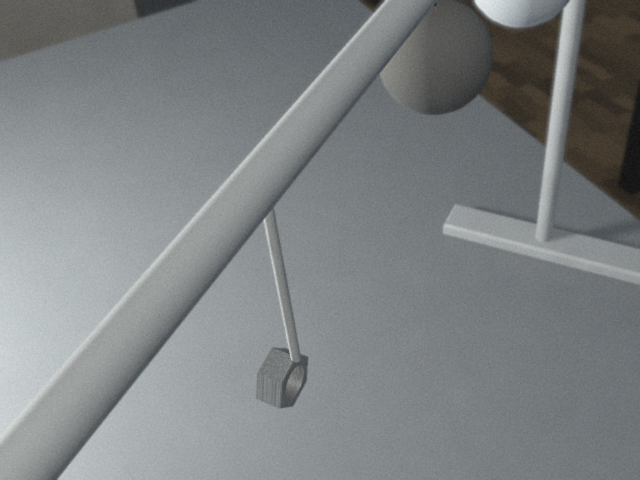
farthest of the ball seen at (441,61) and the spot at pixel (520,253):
spot at pixel (520,253)
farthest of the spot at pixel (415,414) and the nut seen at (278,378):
spot at pixel (415,414)
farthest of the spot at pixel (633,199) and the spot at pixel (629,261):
spot at pixel (633,199)
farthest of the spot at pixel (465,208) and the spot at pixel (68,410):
spot at pixel (465,208)
